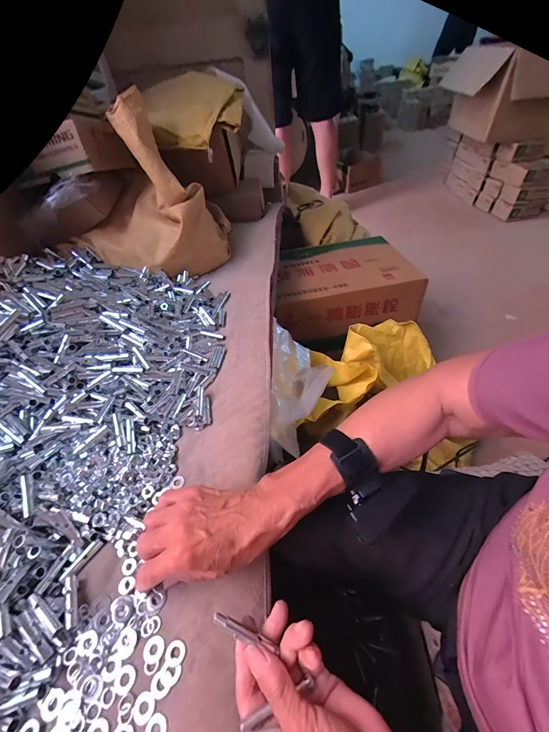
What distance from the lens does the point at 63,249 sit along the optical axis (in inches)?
23.84

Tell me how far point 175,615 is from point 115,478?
15.5cm

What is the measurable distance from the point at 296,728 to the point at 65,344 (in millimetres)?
478

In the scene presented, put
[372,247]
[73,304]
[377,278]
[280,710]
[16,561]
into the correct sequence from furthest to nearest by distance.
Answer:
[372,247] → [377,278] → [73,304] → [16,561] → [280,710]

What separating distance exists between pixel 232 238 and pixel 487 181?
2.248 meters

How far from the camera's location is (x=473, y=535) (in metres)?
0.328

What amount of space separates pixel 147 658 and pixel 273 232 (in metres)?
0.779

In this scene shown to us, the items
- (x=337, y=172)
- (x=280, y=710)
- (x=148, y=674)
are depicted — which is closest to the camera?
(x=280, y=710)

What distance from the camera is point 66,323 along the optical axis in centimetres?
45.9

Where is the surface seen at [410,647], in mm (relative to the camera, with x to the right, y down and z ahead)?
(242, 499, 543)

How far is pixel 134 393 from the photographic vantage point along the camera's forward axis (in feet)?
1.410

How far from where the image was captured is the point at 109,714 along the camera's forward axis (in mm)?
237

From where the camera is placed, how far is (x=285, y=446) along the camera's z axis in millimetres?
468

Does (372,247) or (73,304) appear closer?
(73,304)

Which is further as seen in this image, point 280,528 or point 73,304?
point 73,304

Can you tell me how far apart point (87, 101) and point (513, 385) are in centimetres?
88.8

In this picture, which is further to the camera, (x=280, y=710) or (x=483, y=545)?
(x=483, y=545)

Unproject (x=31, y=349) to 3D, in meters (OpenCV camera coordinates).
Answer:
(-0.339, -0.023, 0.425)

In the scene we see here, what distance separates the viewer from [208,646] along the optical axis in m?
0.258

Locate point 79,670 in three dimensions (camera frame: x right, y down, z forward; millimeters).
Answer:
(-161, 252, 253)

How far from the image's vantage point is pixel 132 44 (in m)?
1.042

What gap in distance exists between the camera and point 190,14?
36.02 inches

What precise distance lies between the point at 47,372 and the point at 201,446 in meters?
0.237
